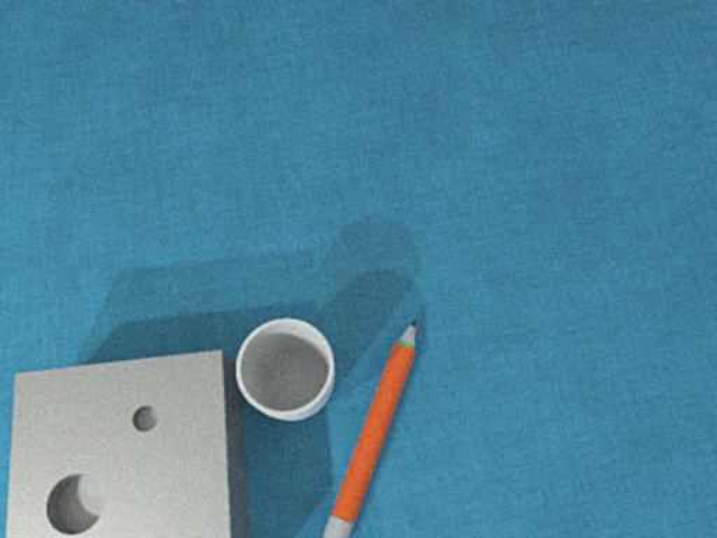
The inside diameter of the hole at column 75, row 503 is 2.7 centimeters.
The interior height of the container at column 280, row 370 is 5.4 centimeters.
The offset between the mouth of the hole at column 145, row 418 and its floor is 0.8 centimeters.
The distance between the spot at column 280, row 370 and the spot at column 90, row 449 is 10.8 centimeters.
